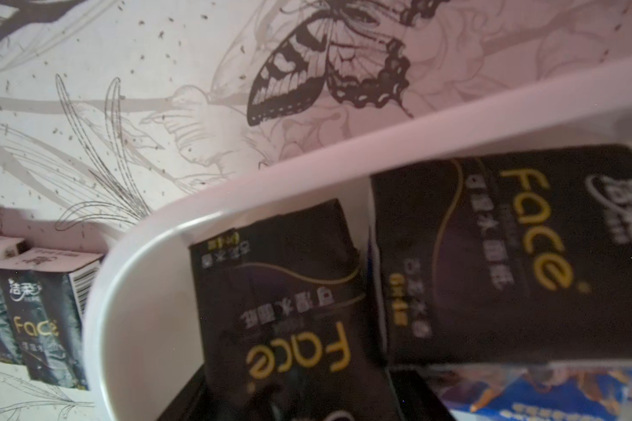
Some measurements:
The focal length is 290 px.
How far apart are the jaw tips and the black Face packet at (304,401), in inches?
1.2
